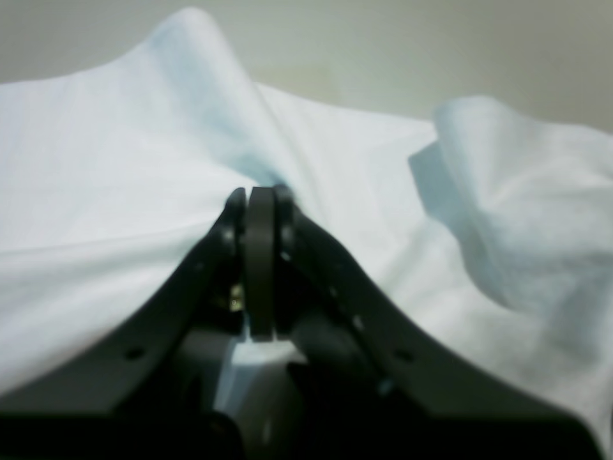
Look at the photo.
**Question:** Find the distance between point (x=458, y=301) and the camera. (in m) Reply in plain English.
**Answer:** In camera coordinates, point (x=458, y=301) has a depth of 0.154 meters.

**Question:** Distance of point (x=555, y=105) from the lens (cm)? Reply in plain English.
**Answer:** In camera coordinates, point (x=555, y=105) has a depth of 19.8 centimeters.

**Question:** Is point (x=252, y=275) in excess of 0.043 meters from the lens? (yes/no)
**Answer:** Yes

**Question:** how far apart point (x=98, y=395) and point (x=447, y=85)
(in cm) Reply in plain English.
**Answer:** Taking depth into account, point (x=98, y=395) and point (x=447, y=85) are 21.4 centimeters apart.

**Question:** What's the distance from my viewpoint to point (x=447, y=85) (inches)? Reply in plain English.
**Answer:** From the lens, point (x=447, y=85) is about 7.9 inches away.

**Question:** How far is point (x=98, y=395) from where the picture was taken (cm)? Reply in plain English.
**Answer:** The range from the camera to point (x=98, y=395) is 4.7 centimeters.

